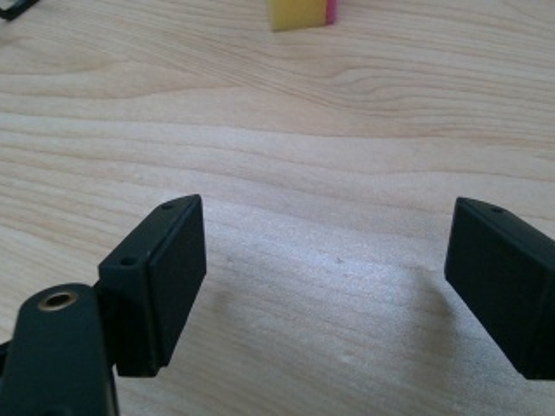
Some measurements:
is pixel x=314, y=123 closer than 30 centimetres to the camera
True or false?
true
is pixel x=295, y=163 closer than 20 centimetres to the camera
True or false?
true
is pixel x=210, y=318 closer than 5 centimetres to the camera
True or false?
false
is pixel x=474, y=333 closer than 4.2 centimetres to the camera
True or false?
false
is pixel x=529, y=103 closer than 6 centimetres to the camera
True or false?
false
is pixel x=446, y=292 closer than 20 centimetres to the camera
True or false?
true
